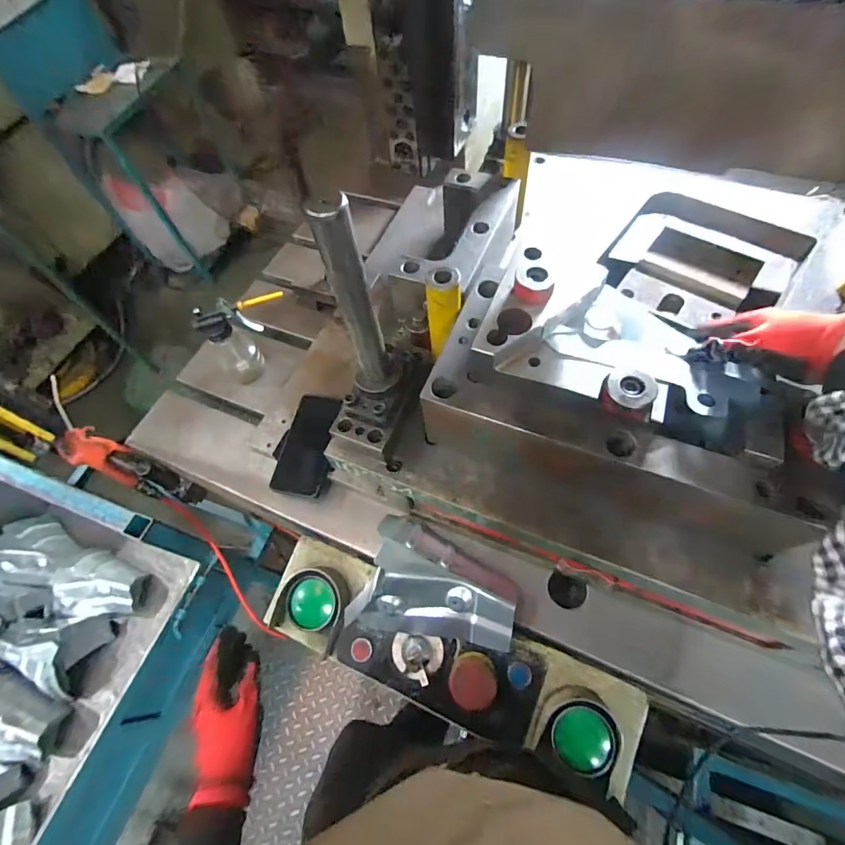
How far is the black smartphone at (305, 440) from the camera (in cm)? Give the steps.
Edges: (313, 395), (296, 496)
Actual size parallel to the image plane ≈ 15.9 cm
Size in the image = √((313 - 296)² + (496 - 395)²) = 102 px
Focal length ≈ 420 px
Depth = focal length · actual size / size in the image = 420 · 15.9 / 102 = 65.5 cm
